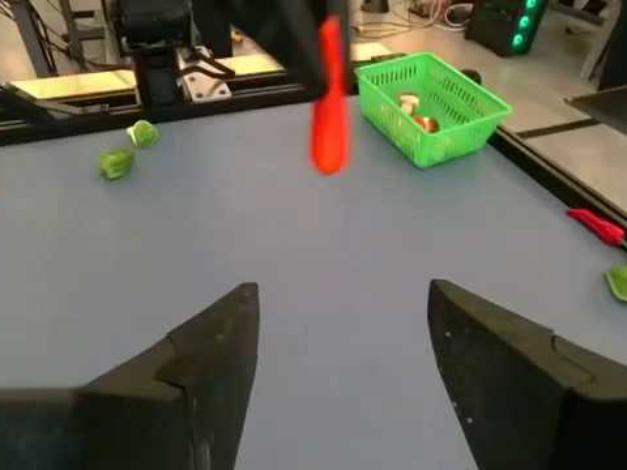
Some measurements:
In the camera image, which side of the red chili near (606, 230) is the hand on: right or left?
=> left
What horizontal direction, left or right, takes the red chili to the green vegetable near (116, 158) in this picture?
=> left
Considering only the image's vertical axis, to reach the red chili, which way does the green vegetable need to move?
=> down
